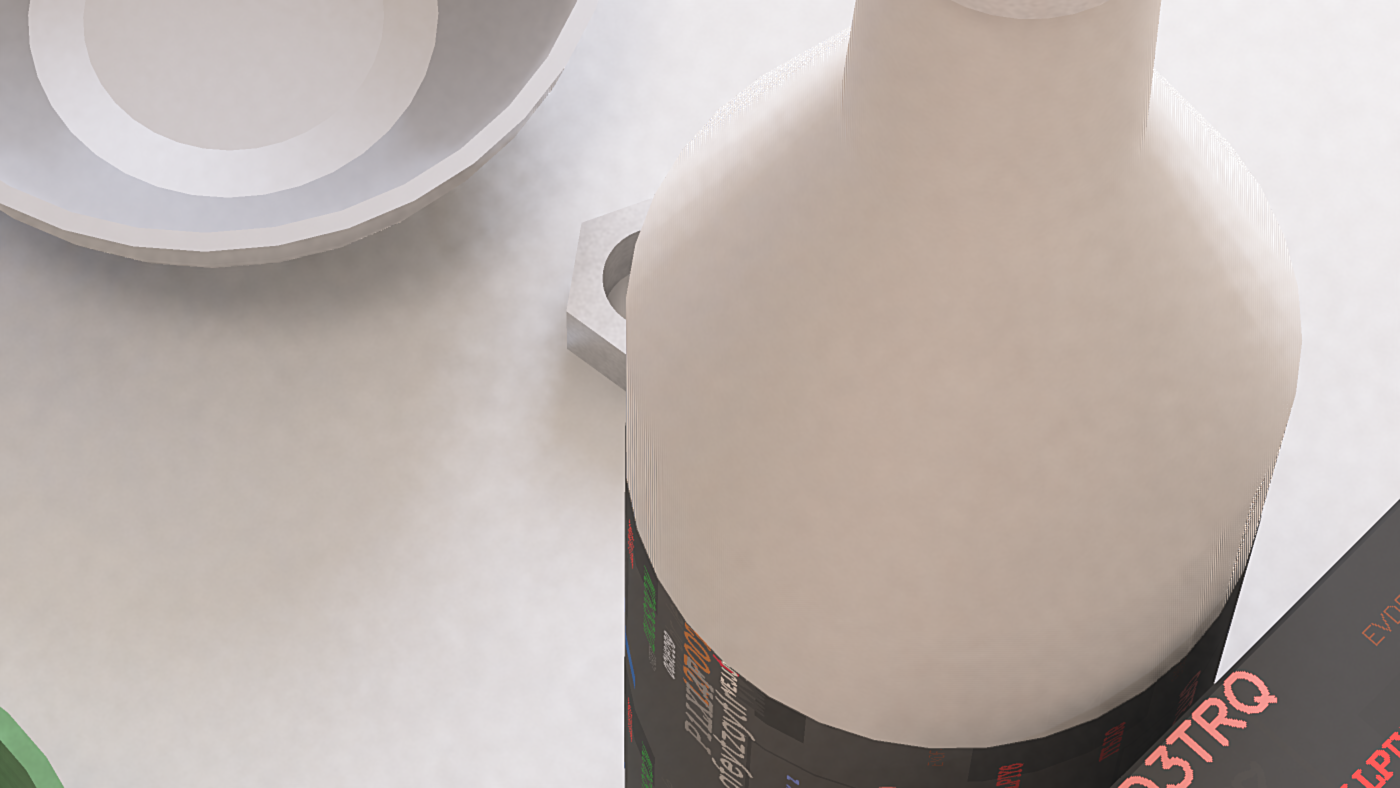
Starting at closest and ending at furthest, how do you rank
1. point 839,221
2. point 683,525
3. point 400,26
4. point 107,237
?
point 839,221, point 683,525, point 107,237, point 400,26

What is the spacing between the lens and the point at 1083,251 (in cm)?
54.1

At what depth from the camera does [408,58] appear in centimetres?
80.8

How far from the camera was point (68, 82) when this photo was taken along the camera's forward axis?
0.81 metres

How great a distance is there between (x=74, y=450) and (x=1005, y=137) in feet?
0.97

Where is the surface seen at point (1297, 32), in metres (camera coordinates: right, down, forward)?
(0.093, -0.056, 0.817)

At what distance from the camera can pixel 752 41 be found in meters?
0.81

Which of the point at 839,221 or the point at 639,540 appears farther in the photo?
the point at 639,540

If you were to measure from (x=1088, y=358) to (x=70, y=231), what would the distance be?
0.789ft

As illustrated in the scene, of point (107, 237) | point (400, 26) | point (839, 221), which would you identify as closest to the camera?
point (839, 221)

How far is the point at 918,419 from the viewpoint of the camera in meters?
0.55

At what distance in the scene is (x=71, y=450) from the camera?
0.79 meters

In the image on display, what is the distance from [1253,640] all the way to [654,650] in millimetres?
163

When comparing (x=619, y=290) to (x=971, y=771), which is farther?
(x=619, y=290)

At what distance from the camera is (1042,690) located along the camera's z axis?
0.59 meters

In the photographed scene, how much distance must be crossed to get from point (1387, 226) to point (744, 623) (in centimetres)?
23.6

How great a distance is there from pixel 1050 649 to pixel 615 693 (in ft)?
0.64

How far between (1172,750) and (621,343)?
20.1cm

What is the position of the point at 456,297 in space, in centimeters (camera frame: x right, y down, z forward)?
(-3.7, -1.5, 79.6)

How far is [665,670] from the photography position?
25.08 inches

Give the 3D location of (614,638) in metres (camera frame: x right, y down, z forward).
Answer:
(-0.013, 0.036, 0.774)

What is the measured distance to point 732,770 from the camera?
0.64 meters
